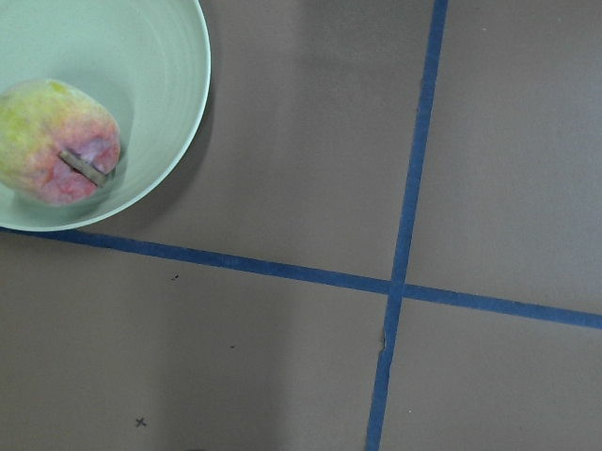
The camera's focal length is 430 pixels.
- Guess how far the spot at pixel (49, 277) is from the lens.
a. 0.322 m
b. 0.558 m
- a. 0.322 m
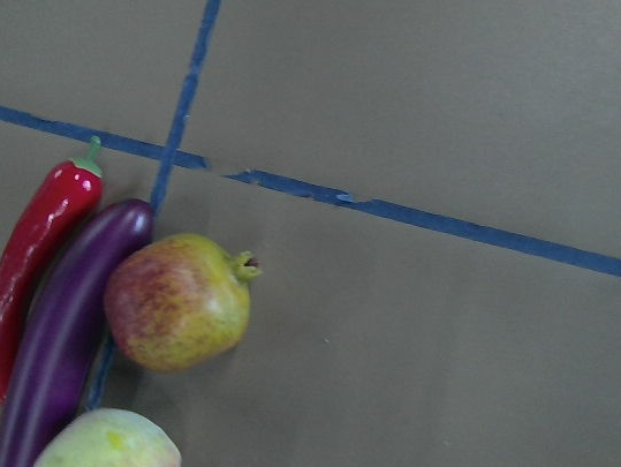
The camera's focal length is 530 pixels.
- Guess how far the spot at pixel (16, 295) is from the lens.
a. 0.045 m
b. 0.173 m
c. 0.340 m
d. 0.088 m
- c. 0.340 m
